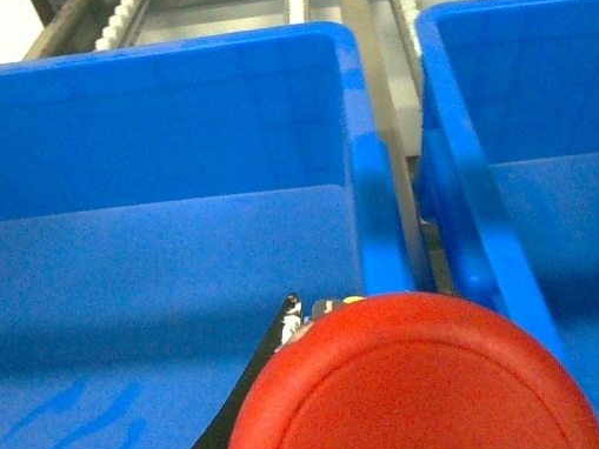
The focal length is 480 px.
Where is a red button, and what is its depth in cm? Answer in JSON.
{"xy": [414, 406], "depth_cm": 6.4}
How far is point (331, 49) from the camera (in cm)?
32.6
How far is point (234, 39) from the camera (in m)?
0.328
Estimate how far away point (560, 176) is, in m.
0.418
